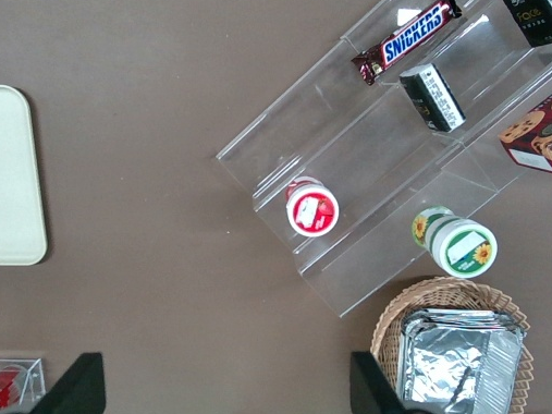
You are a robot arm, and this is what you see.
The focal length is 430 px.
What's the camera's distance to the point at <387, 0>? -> Its depth is about 544 mm.
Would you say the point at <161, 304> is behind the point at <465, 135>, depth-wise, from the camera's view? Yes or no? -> yes
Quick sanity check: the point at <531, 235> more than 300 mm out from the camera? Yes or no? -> yes
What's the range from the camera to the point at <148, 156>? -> That's 586 mm.
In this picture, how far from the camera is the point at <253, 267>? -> Roughly 630 mm from the viewpoint.
